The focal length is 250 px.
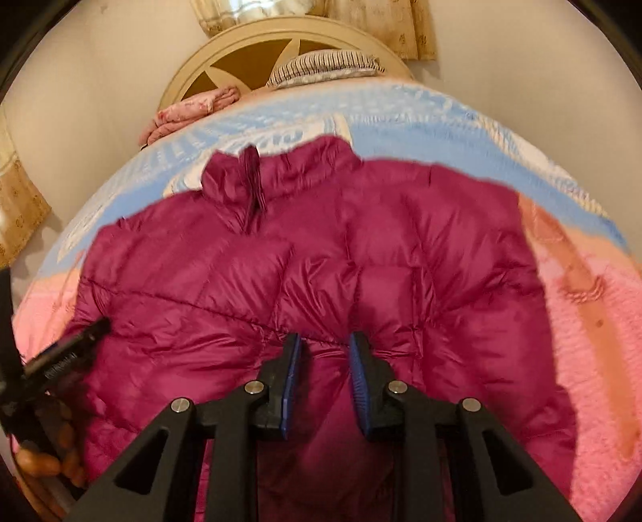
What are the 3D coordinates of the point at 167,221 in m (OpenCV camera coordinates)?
(-0.165, -0.059, 0.221)

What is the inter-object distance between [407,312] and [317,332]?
45 millimetres

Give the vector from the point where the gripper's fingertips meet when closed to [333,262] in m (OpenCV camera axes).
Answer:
(0.005, -0.045, 0.011)

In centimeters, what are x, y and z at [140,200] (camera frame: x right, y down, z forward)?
(-34.6, -14.7, 36.1)

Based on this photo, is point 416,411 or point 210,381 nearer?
point 416,411

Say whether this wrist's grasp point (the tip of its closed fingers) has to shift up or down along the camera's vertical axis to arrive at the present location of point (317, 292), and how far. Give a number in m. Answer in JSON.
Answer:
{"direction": "up", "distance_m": 0.029}

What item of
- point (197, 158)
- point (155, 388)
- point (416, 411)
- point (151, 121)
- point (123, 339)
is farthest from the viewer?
point (151, 121)

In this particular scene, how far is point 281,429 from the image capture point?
0.206ft

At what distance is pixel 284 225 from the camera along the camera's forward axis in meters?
0.183

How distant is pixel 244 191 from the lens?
0.212m

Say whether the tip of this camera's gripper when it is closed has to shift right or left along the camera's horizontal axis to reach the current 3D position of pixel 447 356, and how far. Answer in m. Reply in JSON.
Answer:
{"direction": "right", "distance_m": 0.054}

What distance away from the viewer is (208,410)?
66mm

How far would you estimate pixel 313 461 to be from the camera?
8.1 cm

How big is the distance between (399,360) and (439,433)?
0.044 metres

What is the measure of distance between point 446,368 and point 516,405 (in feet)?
0.128

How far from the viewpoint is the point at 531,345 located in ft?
0.271

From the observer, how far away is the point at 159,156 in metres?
0.596

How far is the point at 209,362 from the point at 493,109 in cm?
198.8

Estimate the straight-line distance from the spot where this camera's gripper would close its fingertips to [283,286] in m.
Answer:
0.040

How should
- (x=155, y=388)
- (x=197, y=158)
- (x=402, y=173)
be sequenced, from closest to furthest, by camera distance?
(x=155, y=388) → (x=402, y=173) → (x=197, y=158)

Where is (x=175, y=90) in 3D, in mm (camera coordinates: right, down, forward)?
(-1019, -1281, 1111)

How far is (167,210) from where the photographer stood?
0.233 meters

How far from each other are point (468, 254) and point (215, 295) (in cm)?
14.6

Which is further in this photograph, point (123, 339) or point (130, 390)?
point (123, 339)

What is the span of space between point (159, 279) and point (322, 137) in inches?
8.24

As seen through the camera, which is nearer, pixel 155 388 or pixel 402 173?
pixel 155 388

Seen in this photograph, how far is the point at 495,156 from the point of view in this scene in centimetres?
23.8
